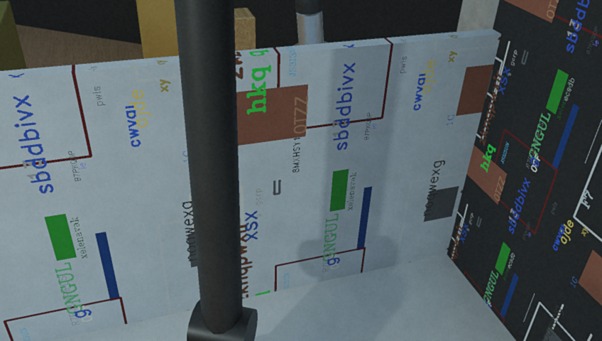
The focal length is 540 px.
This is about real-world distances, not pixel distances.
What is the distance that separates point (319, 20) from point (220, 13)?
1.721ft

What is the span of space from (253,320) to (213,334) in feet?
0.155

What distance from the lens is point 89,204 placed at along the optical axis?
0.643 metres

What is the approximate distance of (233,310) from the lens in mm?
561

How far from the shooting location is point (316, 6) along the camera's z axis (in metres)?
0.874

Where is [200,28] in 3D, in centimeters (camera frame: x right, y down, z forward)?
(-7.3, -10.3, 39.4)

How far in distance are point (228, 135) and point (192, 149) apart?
0.110 ft

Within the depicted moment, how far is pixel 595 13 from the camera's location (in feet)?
1.831

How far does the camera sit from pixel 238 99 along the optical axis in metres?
0.631

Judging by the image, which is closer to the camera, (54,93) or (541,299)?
(54,93)

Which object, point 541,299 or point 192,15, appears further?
point 541,299

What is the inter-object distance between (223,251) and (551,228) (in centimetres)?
41.0

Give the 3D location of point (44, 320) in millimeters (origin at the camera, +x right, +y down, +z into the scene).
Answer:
(-338, 198, 716)

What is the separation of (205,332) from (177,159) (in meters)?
0.204

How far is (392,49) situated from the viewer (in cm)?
66.1

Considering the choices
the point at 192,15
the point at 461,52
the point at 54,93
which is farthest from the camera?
the point at 461,52

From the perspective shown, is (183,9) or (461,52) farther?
(461,52)

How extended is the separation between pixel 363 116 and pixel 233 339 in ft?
1.043

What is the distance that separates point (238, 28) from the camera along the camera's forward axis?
6.996ft

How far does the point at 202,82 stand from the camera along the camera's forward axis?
1.367 feet

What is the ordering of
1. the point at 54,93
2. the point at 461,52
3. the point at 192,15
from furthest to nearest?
the point at 461,52 → the point at 54,93 → the point at 192,15

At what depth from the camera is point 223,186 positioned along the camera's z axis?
473 millimetres

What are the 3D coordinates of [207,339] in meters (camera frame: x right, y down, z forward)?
(-0.099, 0.178, 0.574)
